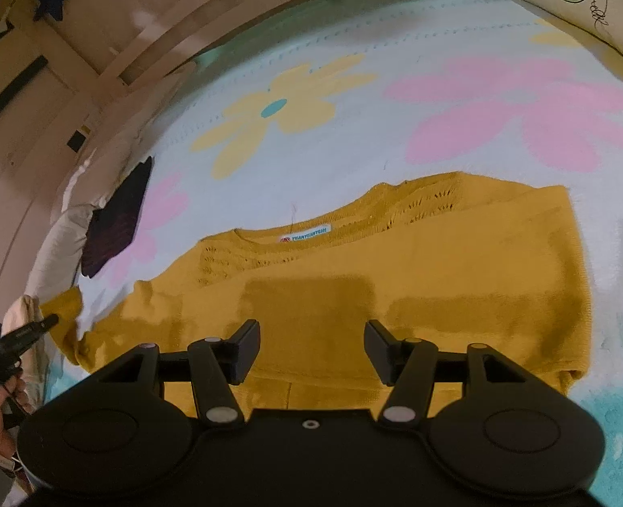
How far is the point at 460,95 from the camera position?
27.4 cm

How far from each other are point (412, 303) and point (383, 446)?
148 millimetres

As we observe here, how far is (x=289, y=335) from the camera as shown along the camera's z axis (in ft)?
0.72

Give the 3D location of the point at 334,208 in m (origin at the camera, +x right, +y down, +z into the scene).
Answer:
(0.022, -0.042, 0.280)

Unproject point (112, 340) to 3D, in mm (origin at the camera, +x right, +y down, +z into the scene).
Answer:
(-279, 119, 343)

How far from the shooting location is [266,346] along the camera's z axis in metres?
0.23

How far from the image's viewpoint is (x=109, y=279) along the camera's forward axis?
1.477 feet

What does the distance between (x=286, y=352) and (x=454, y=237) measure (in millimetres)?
145

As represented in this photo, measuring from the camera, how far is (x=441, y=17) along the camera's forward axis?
377 mm

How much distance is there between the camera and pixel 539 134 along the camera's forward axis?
207 mm

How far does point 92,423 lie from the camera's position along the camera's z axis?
43 millimetres

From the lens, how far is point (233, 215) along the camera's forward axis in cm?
35.0

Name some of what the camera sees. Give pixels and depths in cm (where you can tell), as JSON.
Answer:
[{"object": "mustard-yellow knitted sweater", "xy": [410, 275], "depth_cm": 19.5}, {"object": "flowered bedspread", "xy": [349, 126], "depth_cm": 33.0}, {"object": "sleeve", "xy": [67, 316]}]

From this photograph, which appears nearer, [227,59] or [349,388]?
[349,388]

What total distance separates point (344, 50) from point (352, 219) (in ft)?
1.25

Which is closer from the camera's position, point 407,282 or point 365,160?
point 407,282

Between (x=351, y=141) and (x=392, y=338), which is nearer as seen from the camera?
(x=392, y=338)

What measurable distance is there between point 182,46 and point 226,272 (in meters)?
0.96
